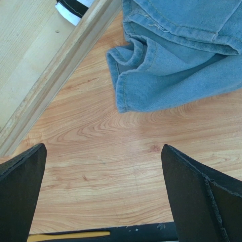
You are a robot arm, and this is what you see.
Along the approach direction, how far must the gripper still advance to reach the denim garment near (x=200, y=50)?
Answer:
19.0 cm.
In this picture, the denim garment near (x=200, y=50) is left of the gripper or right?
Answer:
Right.
